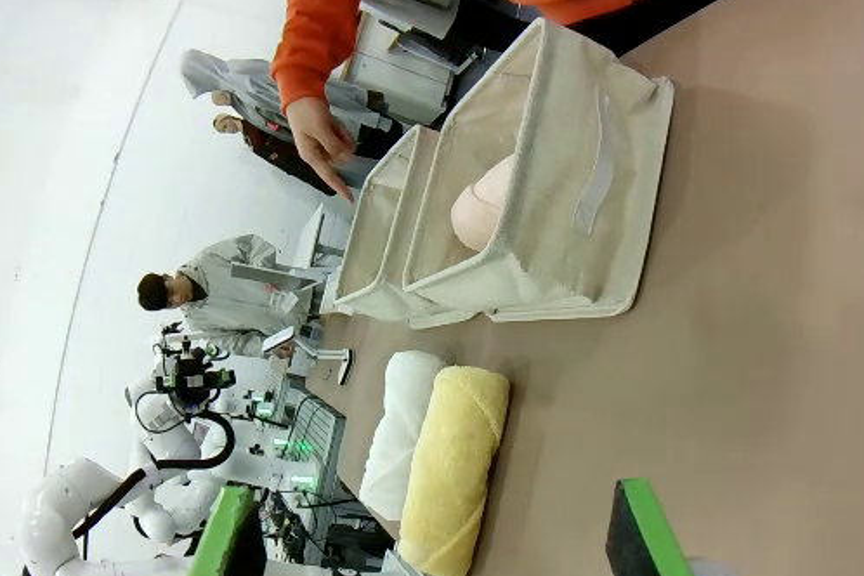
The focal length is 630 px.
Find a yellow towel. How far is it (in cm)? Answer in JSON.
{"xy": [462, 432], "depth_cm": 61.0}
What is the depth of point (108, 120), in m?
4.307
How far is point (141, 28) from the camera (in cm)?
441.4
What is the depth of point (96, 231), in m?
4.255
